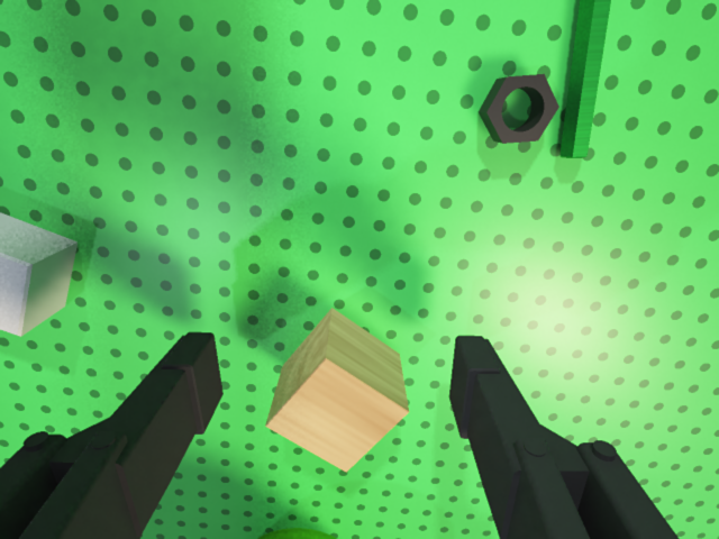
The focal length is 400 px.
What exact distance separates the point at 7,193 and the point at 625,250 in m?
0.227

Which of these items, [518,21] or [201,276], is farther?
[201,276]

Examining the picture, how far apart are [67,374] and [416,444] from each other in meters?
0.156

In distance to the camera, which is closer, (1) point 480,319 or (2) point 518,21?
(2) point 518,21

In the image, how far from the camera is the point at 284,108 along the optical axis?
13.3 centimetres

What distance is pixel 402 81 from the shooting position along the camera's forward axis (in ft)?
0.427

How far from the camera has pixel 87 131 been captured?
13.6cm

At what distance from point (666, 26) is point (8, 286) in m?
0.224

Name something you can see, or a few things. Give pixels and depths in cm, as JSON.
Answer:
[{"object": "block", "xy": [338, 392], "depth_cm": 13.3}, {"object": "nut", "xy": [537, 112], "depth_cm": 12.8}]

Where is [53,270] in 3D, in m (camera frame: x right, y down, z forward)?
(-0.107, 0.000, 0.141)

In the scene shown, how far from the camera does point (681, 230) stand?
0.149 meters

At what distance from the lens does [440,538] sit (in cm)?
21.3

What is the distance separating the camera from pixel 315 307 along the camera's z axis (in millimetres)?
161

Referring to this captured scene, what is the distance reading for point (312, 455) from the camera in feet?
0.625

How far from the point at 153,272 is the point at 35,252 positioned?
3.6 cm

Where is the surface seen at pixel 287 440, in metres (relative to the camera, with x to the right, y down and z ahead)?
(-0.034, 0.079, 0.187)

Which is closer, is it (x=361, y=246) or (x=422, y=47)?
(x=422, y=47)

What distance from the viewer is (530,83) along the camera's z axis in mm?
121
